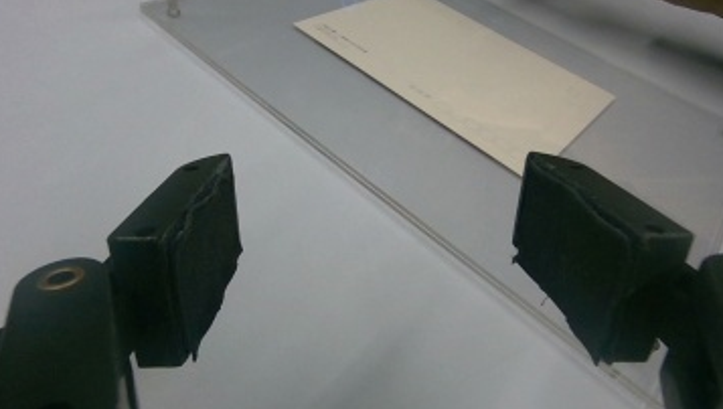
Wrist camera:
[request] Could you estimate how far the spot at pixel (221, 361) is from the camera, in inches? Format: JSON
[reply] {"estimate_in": 5.6}
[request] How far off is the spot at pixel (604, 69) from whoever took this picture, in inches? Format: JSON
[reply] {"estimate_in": 13.3}
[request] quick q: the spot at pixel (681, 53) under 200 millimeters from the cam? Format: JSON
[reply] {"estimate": false}
